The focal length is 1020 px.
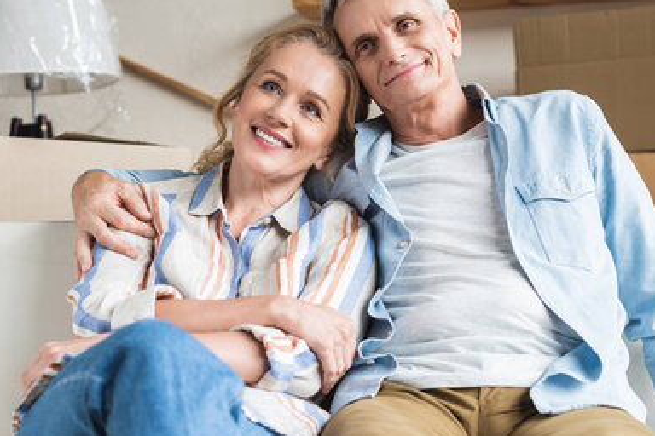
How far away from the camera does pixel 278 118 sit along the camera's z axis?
1.34 meters

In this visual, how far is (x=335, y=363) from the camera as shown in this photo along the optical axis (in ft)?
3.94

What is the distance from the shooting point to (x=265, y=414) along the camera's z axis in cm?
111

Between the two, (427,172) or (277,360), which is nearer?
(277,360)

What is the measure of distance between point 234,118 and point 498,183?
371 mm

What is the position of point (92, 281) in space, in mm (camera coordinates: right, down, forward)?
(-287, 78, 1269)

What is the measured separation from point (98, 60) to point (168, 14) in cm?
53

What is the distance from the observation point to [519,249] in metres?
1.29

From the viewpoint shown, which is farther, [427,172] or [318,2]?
[318,2]

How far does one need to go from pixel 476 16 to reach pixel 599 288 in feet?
5.56

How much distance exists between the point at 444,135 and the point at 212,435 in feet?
2.29

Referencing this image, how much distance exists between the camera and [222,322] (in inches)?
47.5

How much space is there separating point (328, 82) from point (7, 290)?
1.74 feet

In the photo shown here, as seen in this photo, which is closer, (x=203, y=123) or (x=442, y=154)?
(x=442, y=154)

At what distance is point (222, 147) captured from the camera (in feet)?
5.17

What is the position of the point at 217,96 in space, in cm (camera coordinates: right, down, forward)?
(-32, -36, 299)

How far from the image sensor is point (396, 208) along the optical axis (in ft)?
4.45

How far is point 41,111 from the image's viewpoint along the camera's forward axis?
311 centimetres

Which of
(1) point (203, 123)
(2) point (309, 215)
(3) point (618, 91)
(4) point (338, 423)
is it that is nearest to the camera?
(4) point (338, 423)

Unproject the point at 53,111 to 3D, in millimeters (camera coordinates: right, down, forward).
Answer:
(-821, -321, 3103)

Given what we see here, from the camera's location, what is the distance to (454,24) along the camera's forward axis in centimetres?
153

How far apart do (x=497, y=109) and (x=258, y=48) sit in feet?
1.14

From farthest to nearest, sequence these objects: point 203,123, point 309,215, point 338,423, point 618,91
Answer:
point 203,123
point 618,91
point 309,215
point 338,423
